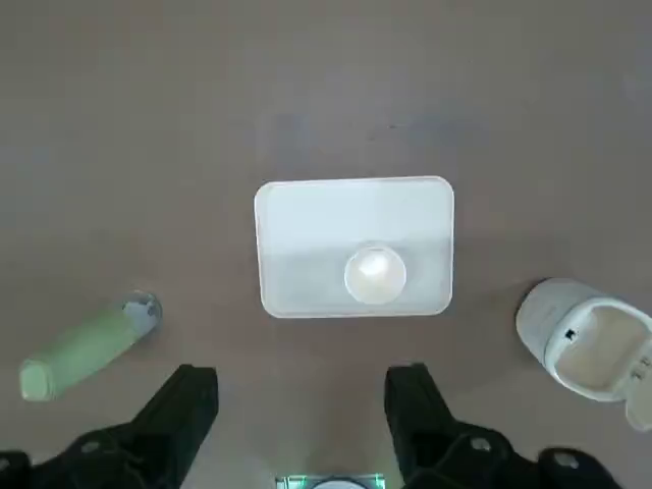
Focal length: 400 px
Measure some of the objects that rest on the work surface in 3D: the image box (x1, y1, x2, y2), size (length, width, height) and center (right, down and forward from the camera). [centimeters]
1. green bottle: [19, 291, 162, 401], [6.0, 5.9, 22.8], [-31.0, 13.0, 55.4] cm

